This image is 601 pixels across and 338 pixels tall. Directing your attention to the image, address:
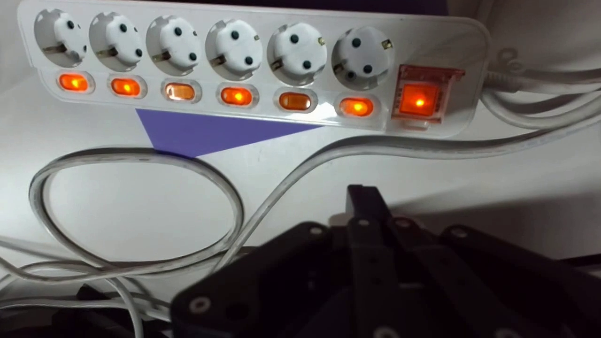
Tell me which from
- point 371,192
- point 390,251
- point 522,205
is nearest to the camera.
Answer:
point 390,251

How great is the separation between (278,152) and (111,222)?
7.93 inches

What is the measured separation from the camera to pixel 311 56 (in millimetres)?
235

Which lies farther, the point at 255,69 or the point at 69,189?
the point at 69,189

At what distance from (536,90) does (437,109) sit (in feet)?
0.23

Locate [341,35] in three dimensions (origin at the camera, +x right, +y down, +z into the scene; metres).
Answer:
(0.024, -0.083, 0.212)

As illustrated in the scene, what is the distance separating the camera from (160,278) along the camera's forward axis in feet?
1.23

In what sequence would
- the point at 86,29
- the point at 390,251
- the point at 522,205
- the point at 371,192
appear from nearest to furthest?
the point at 390,251 < the point at 371,192 < the point at 86,29 < the point at 522,205

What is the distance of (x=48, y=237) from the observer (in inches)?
15.06

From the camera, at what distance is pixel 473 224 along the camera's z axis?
11.83 inches

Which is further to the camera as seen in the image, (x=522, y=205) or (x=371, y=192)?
(x=522, y=205)

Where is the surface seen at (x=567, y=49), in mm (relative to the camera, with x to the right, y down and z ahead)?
(177, -82, 231)

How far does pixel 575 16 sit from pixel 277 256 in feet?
0.83

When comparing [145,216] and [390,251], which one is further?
[145,216]

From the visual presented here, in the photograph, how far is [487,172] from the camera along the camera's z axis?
27.8cm

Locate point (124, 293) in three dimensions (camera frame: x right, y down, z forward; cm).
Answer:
(-19.4, 13.3, 37.5)

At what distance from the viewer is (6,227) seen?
0.39m

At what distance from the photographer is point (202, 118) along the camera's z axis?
29.1 centimetres

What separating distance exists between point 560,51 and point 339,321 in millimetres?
251

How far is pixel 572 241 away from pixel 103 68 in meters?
0.40

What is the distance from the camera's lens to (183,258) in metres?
0.36

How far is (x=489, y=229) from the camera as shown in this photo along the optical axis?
301mm

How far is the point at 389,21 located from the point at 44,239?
1.373 feet
